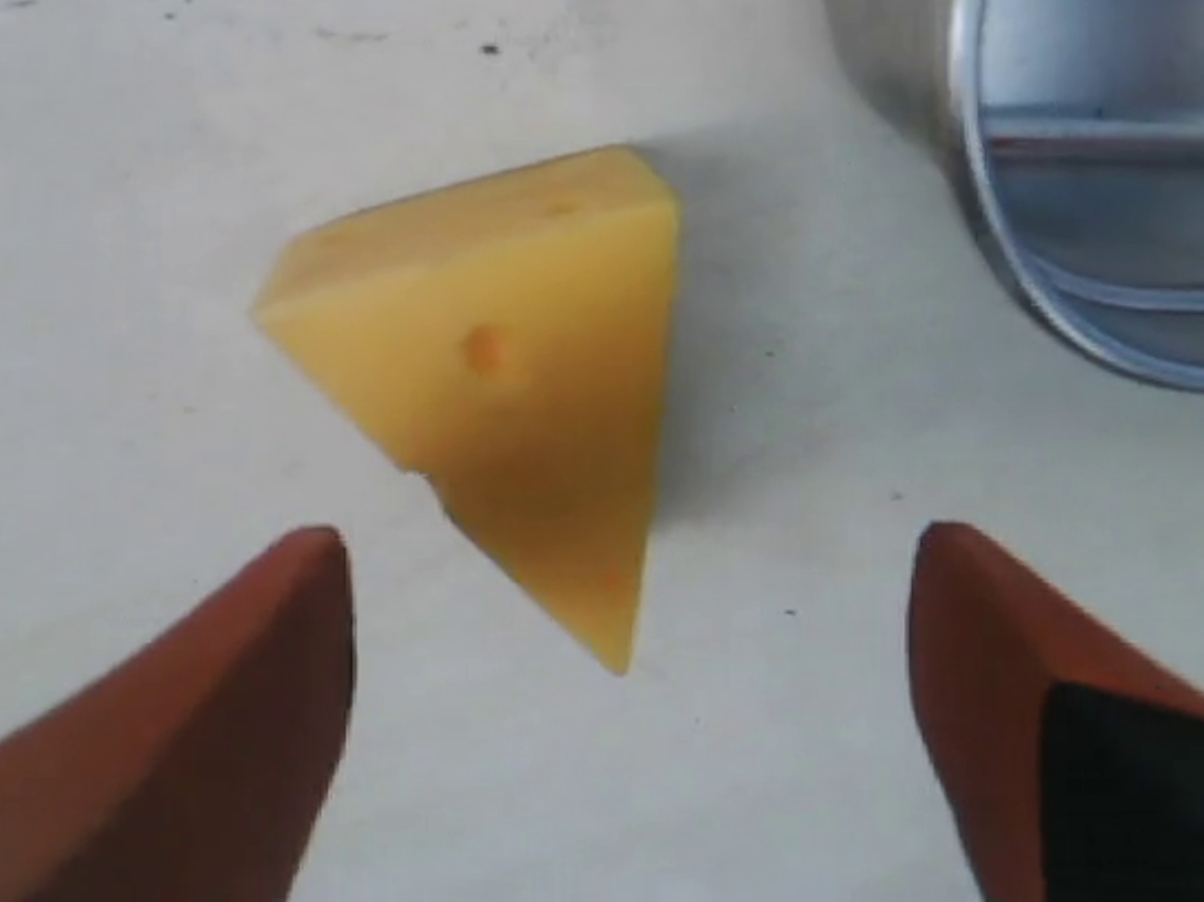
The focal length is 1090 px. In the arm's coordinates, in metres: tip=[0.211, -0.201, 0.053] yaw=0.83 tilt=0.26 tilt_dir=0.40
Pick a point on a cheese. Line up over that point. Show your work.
Cheese: pixel (502, 357)
Going straight down, the gripper lands at: (592, 495)
Error right in the picture ≈ -0.011 m
Error up in the picture ≈ 0.021 m
Picture right, in the arm's axes = (cos(yaw), sin(yaw)) = (cos(0.83), sin(0.83)) = (0.675, 0.738)
Picture up, in the arm's axes = (-sin(yaw), cos(yaw)) = (-0.738, 0.675)
Move = error right · picture right + error up · picture up = -0.011 · (0.675, 0.738) + 0.021 · (-0.738, 0.675) = (-0.023, 0.006) m
Goal = tip + move = (0.211, -0.201) + (-0.023, 0.006) = (0.188, -0.195) m
Distance to move = √((-0.023)² + 0.006²) = 0.024 m
Lined up already (within 0.02 m)? 0.024 ≥ 0.02, so no
